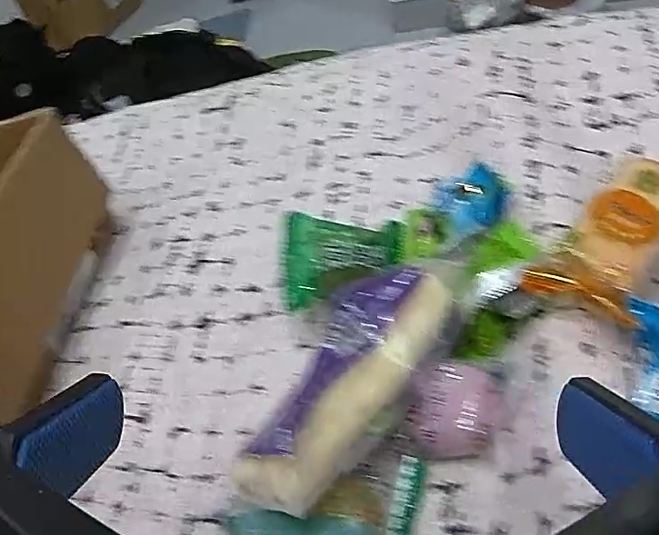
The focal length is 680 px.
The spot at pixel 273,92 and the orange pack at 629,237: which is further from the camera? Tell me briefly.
That would be the spot at pixel 273,92.
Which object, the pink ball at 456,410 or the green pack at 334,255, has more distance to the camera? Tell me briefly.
That would be the green pack.
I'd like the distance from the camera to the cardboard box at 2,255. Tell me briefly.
14 inches from the camera.
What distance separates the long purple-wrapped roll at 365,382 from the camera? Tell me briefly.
10 inches.
